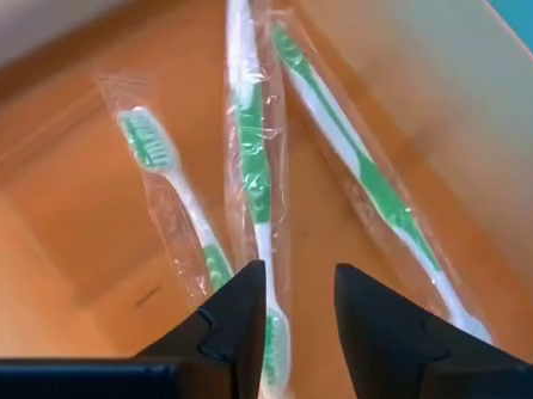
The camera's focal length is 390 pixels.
The side-to-side move that centers the gripper on the green toothbrush at [244, 73] is 19 millimetres to the left.
The approach-axis offset between the TCP and the green toothbrush at [244, 73] is 84 millimetres.
The tool-frame vertical offset from the gripper line to the green toothbrush at [244, 73] comes out to 57 millimetres up.
